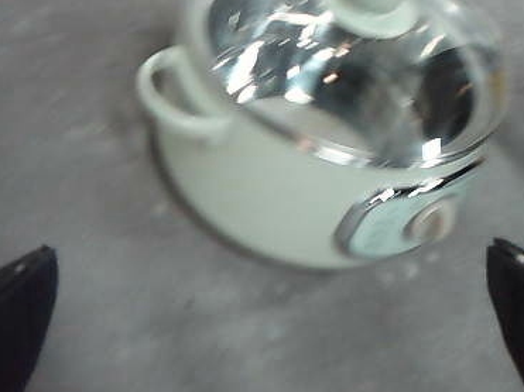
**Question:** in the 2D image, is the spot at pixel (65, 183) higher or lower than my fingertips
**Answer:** Higher

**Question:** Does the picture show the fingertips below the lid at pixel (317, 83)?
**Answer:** Yes

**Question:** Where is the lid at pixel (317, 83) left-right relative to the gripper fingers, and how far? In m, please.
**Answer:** 0.039 right

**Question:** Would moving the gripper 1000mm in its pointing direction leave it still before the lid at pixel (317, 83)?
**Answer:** No

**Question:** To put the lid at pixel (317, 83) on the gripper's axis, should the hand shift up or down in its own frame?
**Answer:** down

